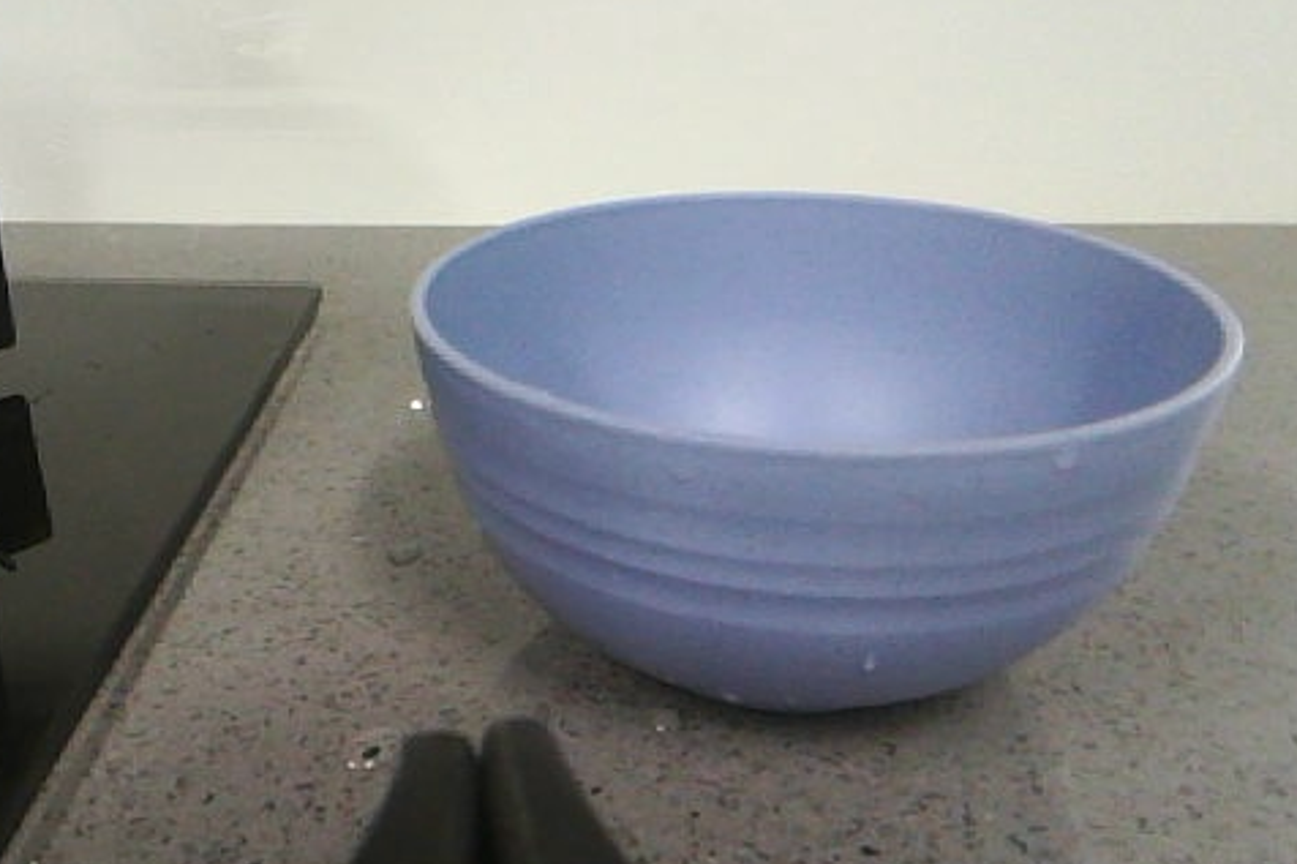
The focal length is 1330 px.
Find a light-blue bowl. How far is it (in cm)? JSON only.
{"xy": [818, 451], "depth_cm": 19.0}
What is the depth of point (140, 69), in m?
0.566
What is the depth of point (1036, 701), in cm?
26.2
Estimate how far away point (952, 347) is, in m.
0.308
